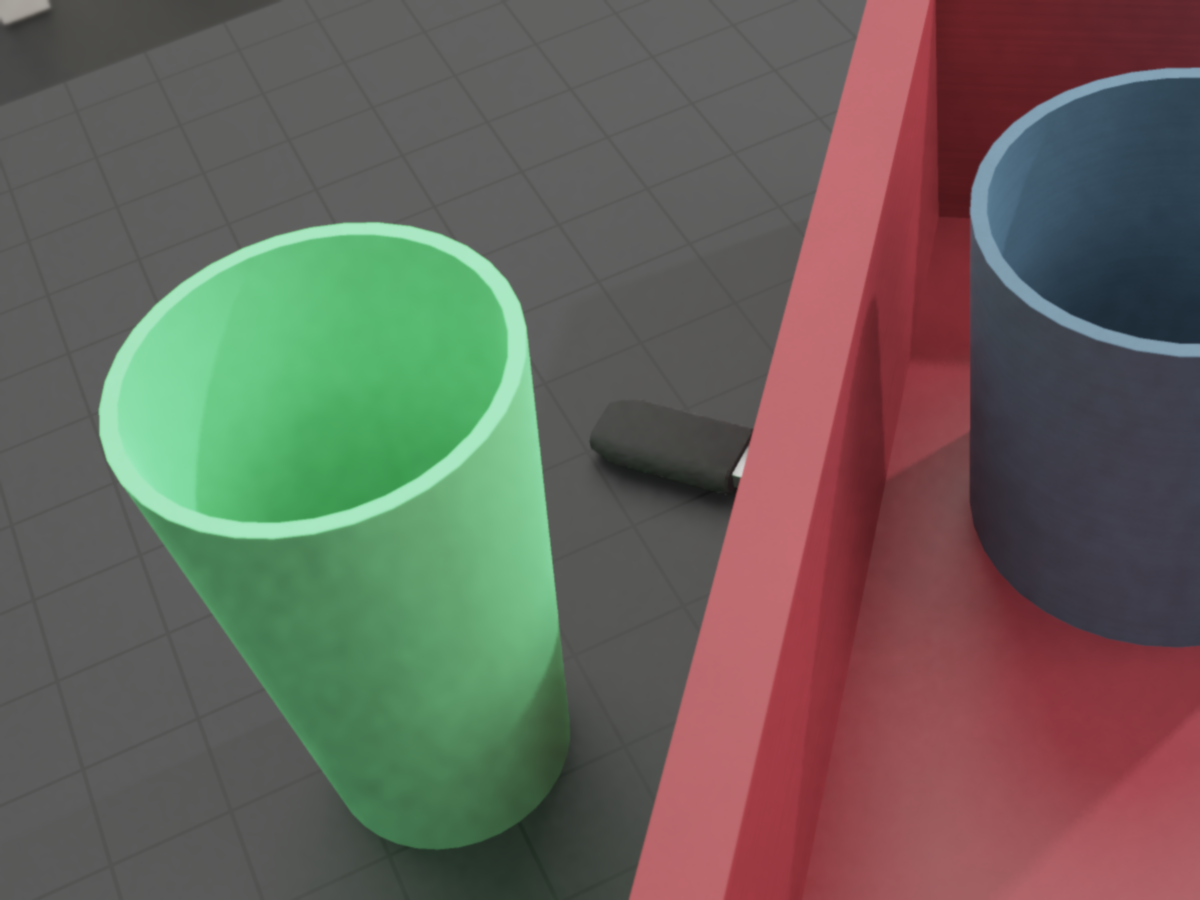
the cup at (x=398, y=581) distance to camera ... 0.297 m
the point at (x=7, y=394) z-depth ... 0.482 m
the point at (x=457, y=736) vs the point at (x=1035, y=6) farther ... the point at (x=1035, y=6)
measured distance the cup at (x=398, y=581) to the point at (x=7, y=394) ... 0.225 m
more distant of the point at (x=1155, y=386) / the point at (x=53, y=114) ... the point at (x=53, y=114)
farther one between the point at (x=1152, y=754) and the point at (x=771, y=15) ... the point at (x=771, y=15)
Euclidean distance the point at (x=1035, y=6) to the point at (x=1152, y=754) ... 0.170 m
